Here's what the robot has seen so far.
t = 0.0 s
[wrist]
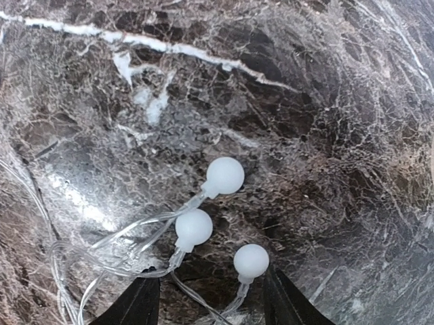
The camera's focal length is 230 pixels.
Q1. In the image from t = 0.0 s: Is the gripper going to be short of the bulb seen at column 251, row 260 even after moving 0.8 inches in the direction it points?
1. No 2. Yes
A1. 1.

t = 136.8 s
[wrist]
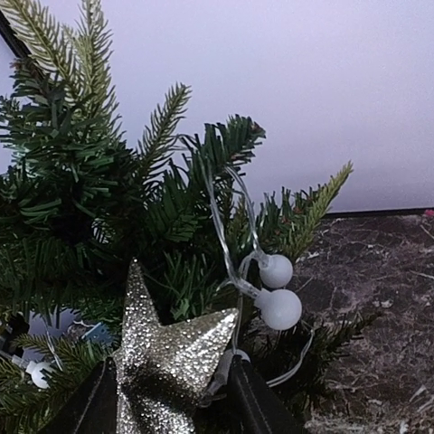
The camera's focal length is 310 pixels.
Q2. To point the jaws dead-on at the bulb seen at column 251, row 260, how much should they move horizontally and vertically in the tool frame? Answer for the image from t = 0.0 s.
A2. 0.7 inches right, then 0.1 inches up

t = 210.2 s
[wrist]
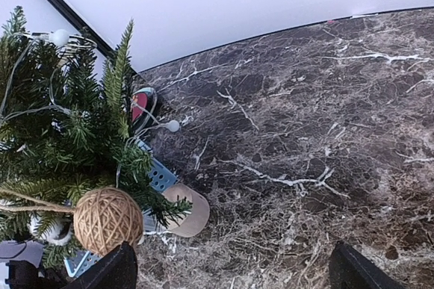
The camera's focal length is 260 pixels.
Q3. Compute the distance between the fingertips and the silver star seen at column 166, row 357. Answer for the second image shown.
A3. 0.5 inches

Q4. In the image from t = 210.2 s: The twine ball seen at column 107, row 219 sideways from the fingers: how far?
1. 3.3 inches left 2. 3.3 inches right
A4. 1.

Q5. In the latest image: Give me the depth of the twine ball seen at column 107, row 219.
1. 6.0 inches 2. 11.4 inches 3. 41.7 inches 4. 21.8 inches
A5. 1.

